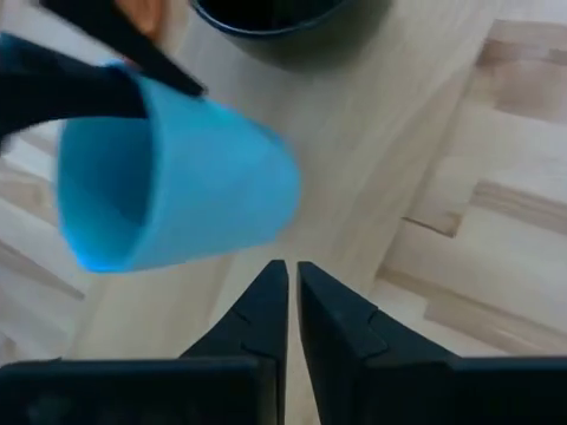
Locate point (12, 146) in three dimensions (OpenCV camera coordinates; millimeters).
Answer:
(-306, -74, 415)

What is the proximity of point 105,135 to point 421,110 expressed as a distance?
174 mm

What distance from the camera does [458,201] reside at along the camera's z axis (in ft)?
0.86

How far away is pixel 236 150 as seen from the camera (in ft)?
0.56

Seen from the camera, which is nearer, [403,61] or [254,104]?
[403,61]

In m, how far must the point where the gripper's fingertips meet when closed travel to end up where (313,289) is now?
0.02

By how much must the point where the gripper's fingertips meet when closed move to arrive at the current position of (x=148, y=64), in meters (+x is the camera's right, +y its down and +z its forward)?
(-0.055, -0.073, 0.028)

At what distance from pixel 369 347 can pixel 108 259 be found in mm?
129

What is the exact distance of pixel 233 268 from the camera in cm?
26.6

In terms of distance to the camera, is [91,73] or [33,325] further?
[33,325]

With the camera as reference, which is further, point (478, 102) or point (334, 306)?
point (478, 102)

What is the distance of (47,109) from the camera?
0.12 m

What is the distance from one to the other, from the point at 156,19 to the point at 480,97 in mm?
277

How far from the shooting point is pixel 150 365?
0.04m

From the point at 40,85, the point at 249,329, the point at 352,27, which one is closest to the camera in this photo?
the point at 249,329

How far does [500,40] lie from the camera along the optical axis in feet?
0.84

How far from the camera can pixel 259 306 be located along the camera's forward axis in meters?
0.07

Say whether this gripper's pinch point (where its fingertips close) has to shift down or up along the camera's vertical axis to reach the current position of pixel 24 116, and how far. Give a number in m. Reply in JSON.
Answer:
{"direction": "up", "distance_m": 0.048}

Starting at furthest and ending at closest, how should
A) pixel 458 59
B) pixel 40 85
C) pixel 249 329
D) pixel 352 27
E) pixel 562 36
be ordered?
pixel 562 36 → pixel 458 59 → pixel 352 27 → pixel 40 85 → pixel 249 329

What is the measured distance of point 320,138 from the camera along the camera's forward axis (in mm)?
249

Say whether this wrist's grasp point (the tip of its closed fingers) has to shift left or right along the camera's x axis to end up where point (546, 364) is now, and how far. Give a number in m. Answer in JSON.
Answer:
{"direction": "right", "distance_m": 0.020}

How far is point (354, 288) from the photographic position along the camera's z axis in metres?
0.24

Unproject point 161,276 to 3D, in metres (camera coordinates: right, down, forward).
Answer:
(-0.093, 0.049, 0.286)

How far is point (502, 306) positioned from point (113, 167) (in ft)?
0.81

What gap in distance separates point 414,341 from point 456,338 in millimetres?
222

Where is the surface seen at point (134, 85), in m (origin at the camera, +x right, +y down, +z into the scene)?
(-0.056, -0.047, 0.141)

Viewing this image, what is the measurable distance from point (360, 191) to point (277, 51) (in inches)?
3.91
